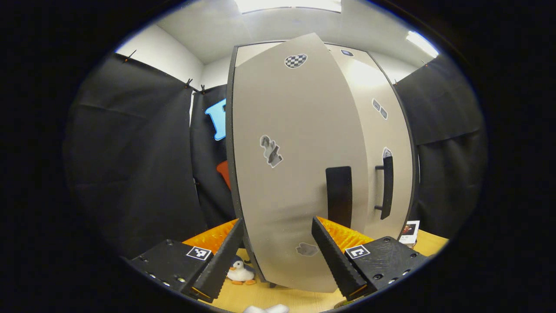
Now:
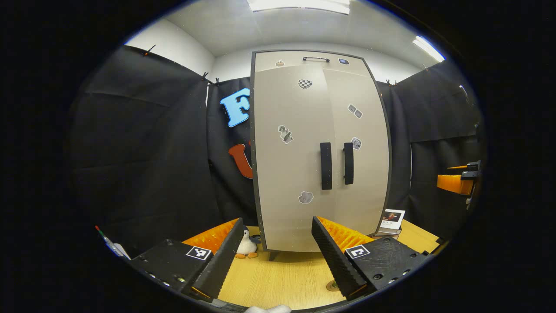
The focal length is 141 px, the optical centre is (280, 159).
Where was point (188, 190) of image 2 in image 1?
[174, 212]
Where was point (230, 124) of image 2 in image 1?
[216, 137]
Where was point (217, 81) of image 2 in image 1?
[202, 88]
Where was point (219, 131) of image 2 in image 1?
[205, 145]
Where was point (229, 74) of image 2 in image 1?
[216, 81]
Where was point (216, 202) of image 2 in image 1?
[207, 223]
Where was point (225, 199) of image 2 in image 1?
[216, 221]
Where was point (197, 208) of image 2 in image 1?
[186, 231]
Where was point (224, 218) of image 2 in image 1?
hidden
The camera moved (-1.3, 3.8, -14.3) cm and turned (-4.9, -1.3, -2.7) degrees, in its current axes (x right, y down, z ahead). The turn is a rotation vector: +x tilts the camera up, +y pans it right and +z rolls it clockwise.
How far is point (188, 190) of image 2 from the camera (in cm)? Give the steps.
Match in image 1: (174, 212)
Lens distortion: too large to triangulate
Estimated depth ≈ 76.7 cm
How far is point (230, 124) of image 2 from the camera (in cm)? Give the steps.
Match in image 1: (216, 137)
Lens distortion: too large to triangulate
Estimated depth ≈ 101.3 cm
